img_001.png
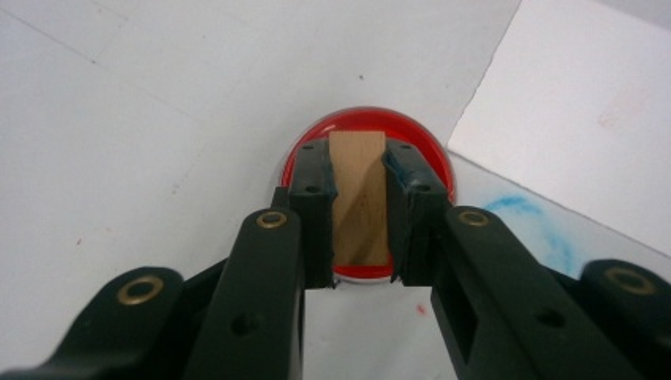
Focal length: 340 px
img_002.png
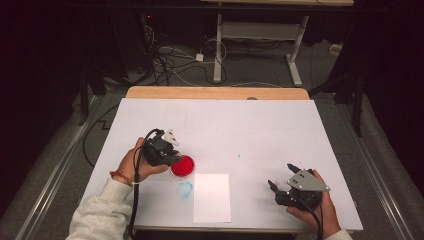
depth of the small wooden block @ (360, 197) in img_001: 99 millimeters
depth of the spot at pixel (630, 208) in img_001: 156 millimeters
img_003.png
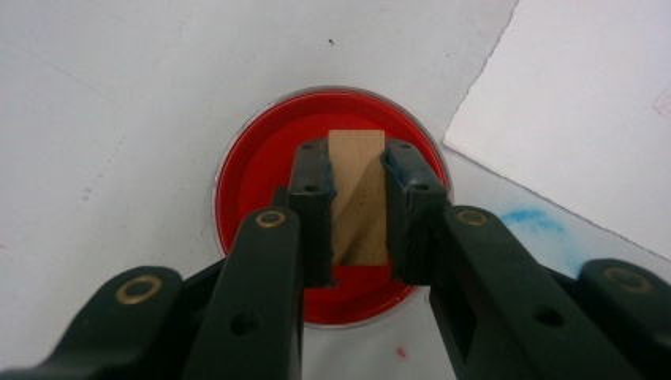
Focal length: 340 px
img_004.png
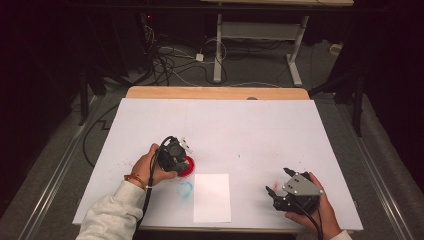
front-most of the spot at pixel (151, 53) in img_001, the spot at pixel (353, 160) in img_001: the spot at pixel (353, 160) in img_001
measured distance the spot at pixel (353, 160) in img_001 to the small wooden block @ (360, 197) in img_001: 11 millimeters
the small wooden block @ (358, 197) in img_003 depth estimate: 98 millimeters
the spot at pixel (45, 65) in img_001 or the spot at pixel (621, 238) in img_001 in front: the spot at pixel (621, 238) in img_001
